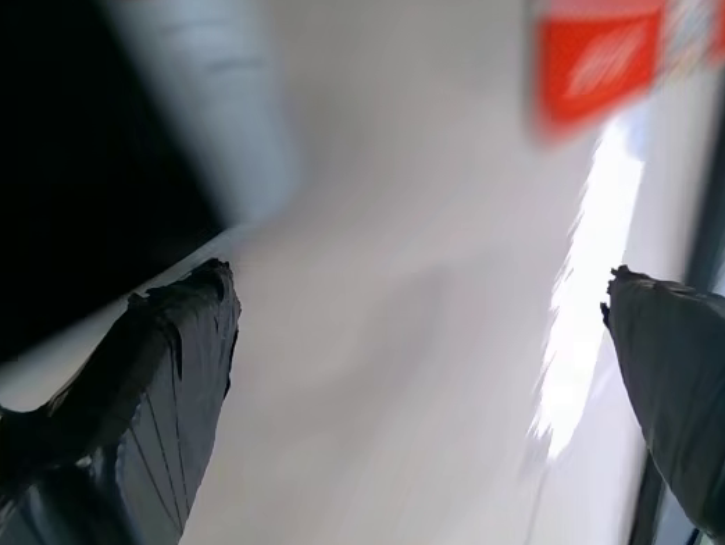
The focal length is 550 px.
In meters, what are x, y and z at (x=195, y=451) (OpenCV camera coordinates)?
(-0.024, 0.026, 0.080)

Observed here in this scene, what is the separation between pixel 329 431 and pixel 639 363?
74 mm

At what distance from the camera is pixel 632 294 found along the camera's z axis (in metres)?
0.09

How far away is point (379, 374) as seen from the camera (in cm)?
14.9

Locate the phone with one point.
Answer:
(54,139)

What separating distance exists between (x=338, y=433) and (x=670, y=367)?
0.08 metres

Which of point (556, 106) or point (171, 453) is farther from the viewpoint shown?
point (556, 106)

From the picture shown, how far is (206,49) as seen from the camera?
0.09 meters

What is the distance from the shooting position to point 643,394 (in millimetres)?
89

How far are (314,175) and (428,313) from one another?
0.06m

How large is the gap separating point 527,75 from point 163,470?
13.7 cm

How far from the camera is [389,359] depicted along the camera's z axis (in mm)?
151

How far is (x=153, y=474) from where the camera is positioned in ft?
0.21

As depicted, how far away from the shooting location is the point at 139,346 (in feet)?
0.22

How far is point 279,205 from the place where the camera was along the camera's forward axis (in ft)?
0.35

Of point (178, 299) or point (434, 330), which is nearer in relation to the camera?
point (178, 299)

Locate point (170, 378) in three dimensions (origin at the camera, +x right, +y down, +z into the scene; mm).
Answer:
(-24, 13, 69)
